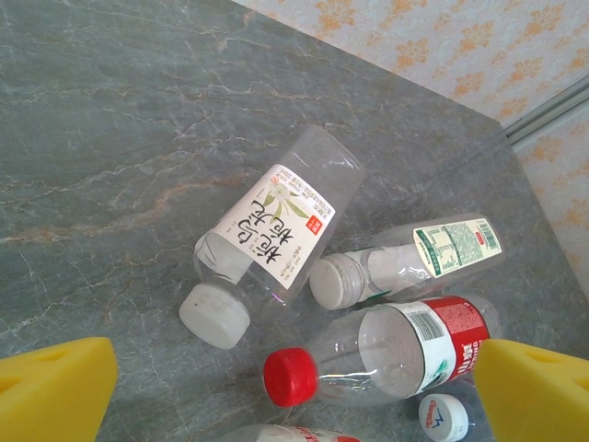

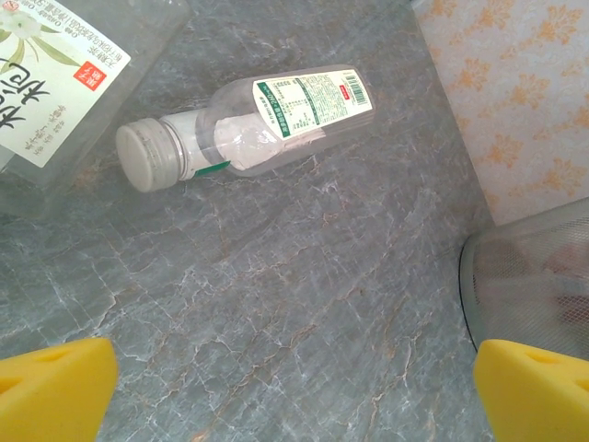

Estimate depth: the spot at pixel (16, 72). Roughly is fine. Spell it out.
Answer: Sixteen centimetres
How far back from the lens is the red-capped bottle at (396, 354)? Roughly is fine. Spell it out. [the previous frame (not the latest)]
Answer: Twenty-four centimetres
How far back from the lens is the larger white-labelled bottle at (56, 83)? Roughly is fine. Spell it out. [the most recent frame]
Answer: Seventeen centimetres
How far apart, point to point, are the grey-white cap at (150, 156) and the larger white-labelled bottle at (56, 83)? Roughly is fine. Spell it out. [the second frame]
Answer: Five centimetres
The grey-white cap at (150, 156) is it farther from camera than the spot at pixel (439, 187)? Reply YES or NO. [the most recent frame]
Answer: NO
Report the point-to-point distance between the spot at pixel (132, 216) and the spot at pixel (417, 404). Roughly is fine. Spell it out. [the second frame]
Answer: Thirty centimetres
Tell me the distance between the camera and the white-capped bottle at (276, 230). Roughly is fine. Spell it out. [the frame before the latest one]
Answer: Twenty-four centimetres
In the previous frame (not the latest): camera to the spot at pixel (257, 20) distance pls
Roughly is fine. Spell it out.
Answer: Forty-two centimetres
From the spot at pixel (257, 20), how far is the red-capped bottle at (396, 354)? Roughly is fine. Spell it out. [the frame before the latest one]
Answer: Thirty-nine centimetres
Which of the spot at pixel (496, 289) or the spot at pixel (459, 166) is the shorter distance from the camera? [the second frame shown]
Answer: The spot at pixel (496, 289)
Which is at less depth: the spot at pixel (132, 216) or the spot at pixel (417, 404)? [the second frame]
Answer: The spot at pixel (132, 216)
